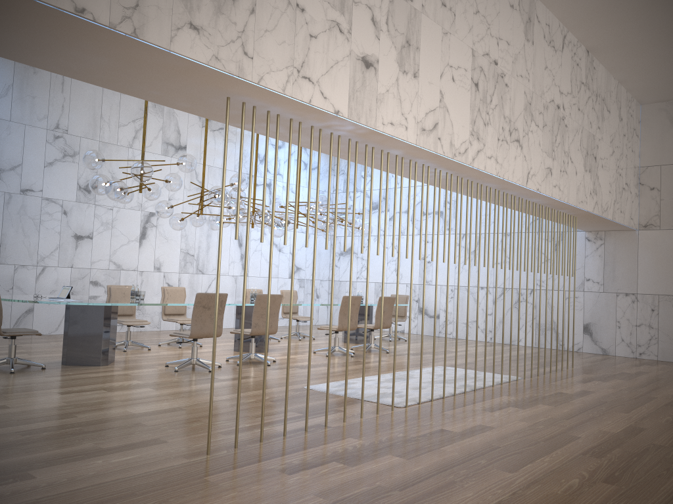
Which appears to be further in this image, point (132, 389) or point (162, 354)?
point (162, 354)

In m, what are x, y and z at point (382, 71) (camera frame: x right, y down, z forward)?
(0.40, -1.55, 4.97)

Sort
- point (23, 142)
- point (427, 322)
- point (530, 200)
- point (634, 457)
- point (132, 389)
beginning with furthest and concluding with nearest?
point (427, 322), point (23, 142), point (530, 200), point (132, 389), point (634, 457)

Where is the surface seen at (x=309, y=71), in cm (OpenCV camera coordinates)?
(-20, -132, 428)

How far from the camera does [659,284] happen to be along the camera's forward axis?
1113 centimetres

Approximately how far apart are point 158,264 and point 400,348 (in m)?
5.39

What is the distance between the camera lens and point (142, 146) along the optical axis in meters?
8.22

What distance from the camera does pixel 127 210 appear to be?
1185 cm

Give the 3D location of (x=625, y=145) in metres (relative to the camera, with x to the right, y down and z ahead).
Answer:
(5.31, -1.96, 10.71)

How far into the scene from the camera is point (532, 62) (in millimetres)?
7418

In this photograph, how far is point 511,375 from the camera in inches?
326

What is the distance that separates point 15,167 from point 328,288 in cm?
869

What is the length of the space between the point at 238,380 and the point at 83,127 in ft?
28.9

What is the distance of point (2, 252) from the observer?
1007cm

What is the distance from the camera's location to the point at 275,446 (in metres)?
4.18

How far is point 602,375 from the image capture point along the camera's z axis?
8.65m

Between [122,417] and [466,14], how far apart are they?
514 cm

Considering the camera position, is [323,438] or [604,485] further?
[323,438]

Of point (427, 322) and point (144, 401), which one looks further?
point (427, 322)

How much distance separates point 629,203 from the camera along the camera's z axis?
430 inches

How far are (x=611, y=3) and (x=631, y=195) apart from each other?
451 centimetres

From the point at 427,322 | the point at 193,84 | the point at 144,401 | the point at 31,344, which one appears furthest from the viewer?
the point at 427,322

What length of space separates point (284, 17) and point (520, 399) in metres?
4.68
